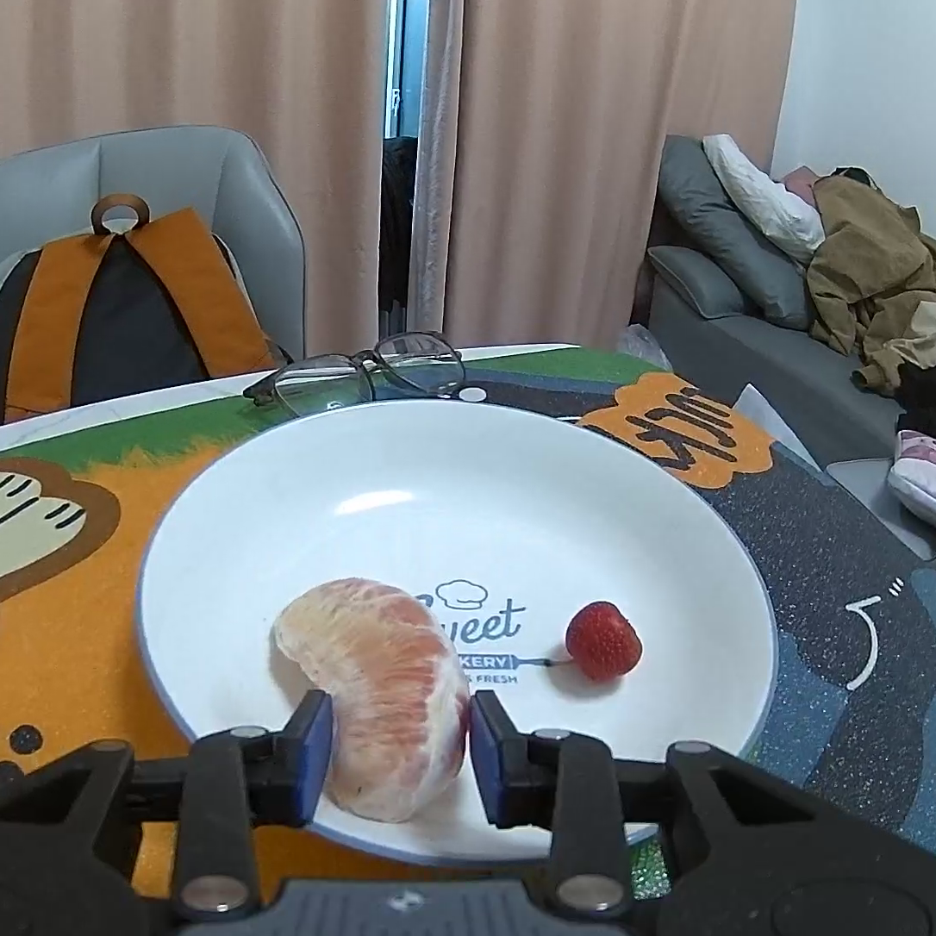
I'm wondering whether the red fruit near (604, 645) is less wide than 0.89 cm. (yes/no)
no
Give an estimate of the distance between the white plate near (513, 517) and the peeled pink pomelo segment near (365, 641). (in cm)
11
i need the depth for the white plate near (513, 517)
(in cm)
26
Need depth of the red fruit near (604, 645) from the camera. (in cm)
19
